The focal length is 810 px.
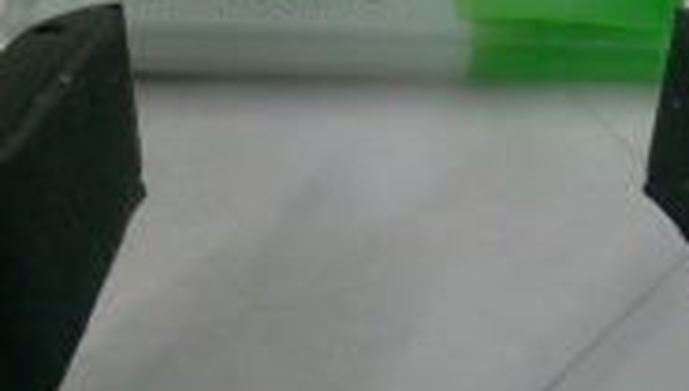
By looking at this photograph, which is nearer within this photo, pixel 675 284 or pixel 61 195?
pixel 61 195

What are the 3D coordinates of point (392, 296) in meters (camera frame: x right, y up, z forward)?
(0.008, -0.016, 0.131)

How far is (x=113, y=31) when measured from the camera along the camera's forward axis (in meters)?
0.101

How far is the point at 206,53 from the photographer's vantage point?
0.141m

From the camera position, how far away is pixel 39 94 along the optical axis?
0.084 m

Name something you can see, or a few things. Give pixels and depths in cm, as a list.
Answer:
- pen (337, 16): 13.9 cm

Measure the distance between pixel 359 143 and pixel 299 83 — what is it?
1.6 cm

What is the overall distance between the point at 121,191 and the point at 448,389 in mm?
57

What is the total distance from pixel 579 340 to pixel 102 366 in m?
0.074

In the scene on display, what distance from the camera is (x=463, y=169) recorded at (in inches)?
5.58

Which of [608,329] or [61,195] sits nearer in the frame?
[61,195]

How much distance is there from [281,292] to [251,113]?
0.111ft

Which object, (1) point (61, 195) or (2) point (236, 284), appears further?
(2) point (236, 284)

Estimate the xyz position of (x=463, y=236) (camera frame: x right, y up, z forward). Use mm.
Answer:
(20, -7, 136)

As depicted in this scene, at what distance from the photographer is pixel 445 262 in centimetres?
13.4

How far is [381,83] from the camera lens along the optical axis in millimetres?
149

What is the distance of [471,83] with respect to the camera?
14.9 cm

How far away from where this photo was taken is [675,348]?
0.129 m
